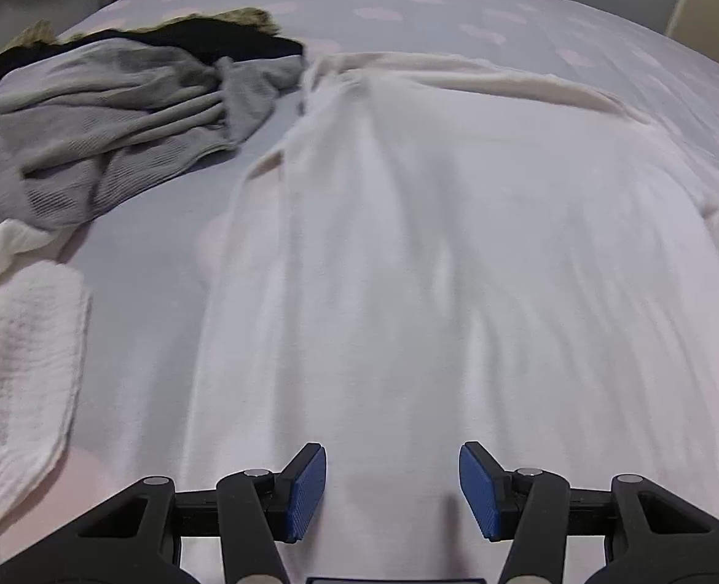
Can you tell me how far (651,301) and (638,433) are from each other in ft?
0.329

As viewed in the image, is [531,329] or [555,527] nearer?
[555,527]

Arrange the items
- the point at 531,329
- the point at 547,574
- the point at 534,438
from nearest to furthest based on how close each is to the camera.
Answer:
the point at 547,574 < the point at 534,438 < the point at 531,329

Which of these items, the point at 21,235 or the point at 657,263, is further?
the point at 657,263

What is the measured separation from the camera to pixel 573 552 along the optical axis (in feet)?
0.495

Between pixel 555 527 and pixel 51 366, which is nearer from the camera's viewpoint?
pixel 555 527

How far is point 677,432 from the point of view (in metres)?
0.193

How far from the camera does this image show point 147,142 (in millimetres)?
297

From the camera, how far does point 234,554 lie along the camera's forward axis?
65 millimetres

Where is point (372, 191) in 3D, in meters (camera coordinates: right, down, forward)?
(0.007, -0.062, 0.276)

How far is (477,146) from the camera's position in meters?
0.342

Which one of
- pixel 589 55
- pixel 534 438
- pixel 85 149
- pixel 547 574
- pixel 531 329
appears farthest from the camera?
pixel 589 55

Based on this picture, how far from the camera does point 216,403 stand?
0.196 metres

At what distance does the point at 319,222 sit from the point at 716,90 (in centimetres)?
99.5

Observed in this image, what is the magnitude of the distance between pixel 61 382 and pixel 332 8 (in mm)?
620

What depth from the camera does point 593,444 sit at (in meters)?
0.189

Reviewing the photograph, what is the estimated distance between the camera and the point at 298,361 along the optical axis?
20.4 cm

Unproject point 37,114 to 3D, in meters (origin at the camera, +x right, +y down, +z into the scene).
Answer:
(-0.232, -0.134, 0.250)

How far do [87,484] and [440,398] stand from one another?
0.168m

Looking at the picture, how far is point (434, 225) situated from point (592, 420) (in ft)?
0.469

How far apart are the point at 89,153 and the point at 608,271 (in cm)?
35.3

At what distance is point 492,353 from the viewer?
0.216 metres

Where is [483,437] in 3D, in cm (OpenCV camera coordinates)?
(5.5, 6.4, 18.9)
